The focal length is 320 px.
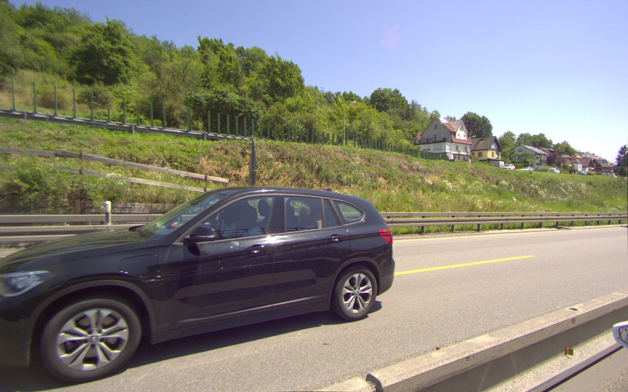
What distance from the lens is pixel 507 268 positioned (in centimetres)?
691

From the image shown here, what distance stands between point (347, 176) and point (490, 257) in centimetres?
1344

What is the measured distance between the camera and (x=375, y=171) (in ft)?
77.0

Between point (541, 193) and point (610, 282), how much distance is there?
138ft

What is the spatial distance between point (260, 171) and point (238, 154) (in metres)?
1.47

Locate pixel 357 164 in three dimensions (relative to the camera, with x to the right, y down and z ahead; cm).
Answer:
(301, -239, 2333)

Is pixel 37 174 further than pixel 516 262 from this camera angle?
Yes

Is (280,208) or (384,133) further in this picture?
(384,133)

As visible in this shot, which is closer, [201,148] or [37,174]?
[37,174]

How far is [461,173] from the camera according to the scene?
1386 inches

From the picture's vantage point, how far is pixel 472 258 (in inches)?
311

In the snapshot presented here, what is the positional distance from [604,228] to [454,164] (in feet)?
66.1

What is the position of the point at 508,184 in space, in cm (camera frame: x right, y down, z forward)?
(2246, -161, 3768)

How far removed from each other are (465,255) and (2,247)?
465 inches

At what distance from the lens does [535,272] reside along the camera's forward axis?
22.0 feet

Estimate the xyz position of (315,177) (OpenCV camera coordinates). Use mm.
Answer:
(-69, -1224, 19739)

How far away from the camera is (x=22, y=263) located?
633 cm

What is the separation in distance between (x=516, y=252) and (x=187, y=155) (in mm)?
14285

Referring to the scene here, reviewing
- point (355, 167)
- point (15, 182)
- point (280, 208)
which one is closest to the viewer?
point (280, 208)

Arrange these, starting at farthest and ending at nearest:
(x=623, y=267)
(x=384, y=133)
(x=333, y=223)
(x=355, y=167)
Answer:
(x=384, y=133), (x=355, y=167), (x=623, y=267), (x=333, y=223)

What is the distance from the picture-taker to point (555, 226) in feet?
59.3

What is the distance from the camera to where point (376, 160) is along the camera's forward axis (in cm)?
2585

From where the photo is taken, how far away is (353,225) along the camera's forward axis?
4.77 m
